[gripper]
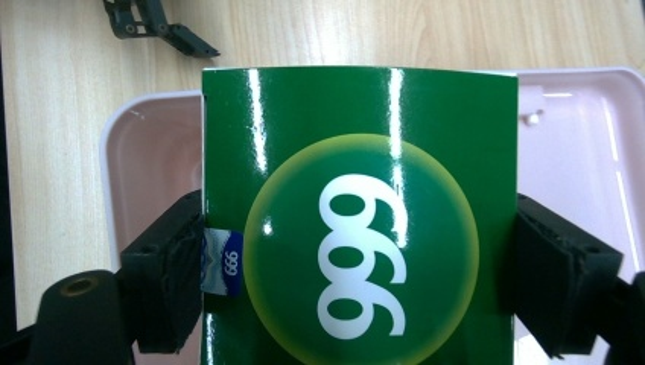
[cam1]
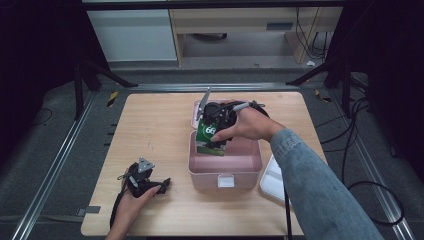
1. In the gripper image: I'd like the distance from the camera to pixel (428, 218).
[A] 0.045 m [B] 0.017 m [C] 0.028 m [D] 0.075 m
[D]
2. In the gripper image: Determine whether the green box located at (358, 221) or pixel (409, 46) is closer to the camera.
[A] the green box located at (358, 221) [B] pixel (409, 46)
[A]
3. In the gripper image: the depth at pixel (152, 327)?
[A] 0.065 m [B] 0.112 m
[A]
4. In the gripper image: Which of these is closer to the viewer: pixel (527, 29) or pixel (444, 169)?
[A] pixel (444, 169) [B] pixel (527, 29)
[A]
